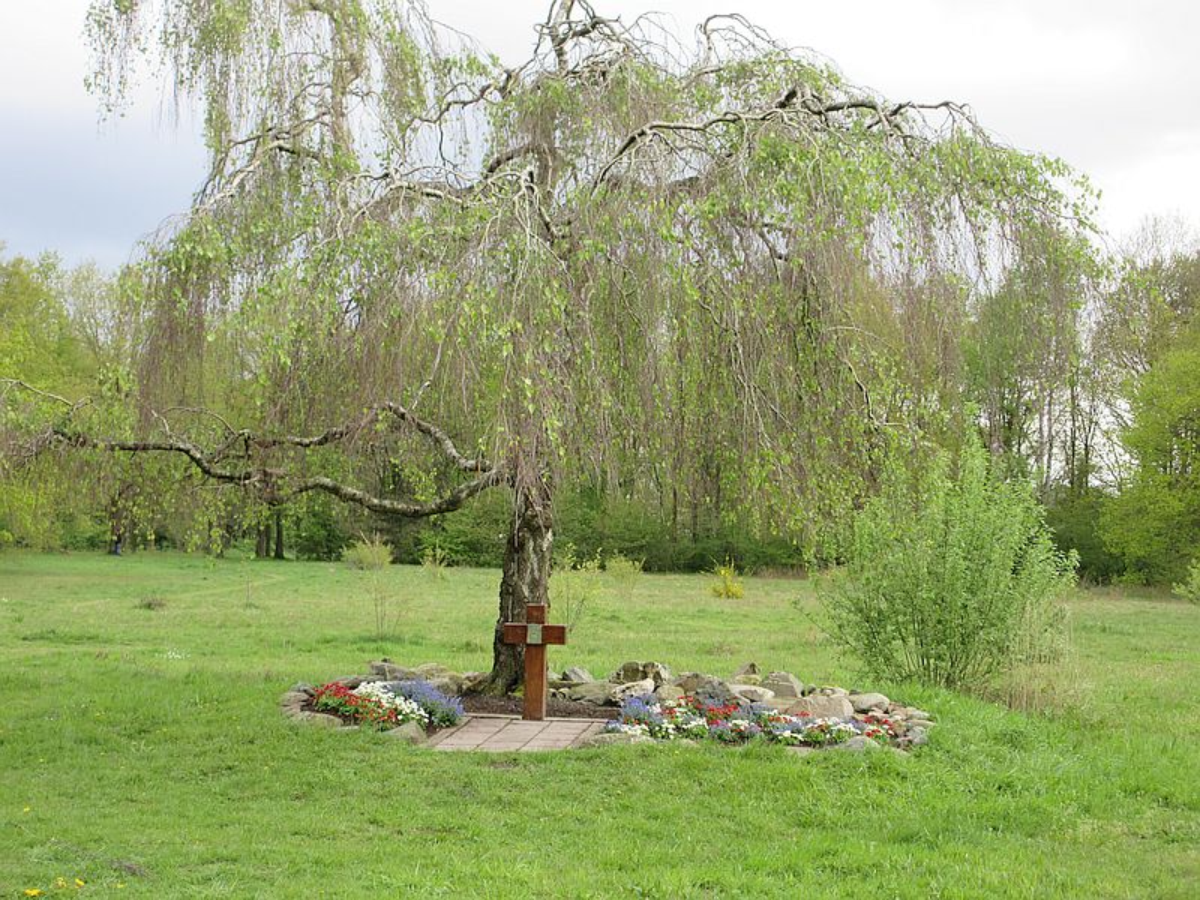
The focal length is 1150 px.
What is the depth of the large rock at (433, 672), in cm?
987.5
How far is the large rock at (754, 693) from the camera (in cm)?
863.3
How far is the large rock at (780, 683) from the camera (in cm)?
901.6
